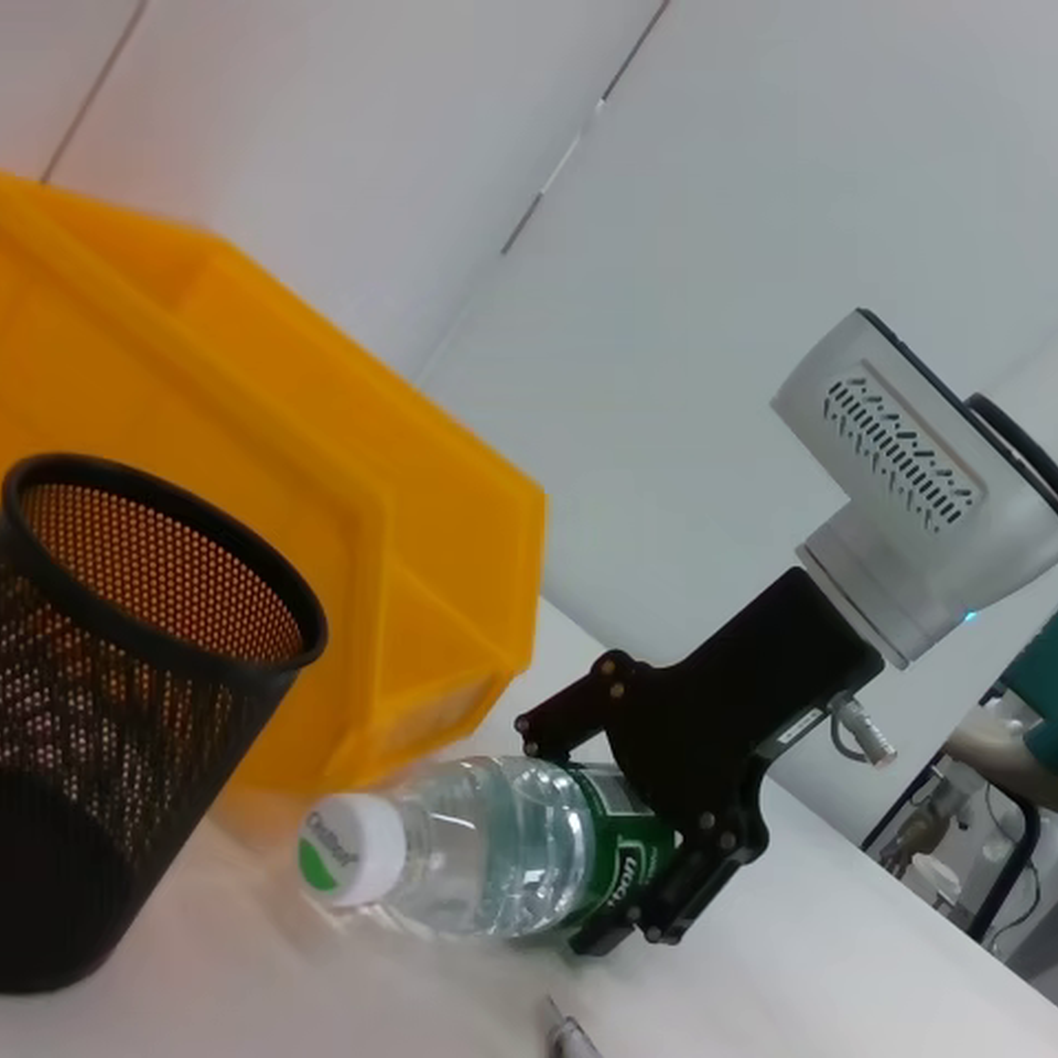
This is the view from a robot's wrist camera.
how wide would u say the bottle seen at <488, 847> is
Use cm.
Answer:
About 5.7 cm.
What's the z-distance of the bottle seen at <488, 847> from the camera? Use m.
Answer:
About 0.425 m.
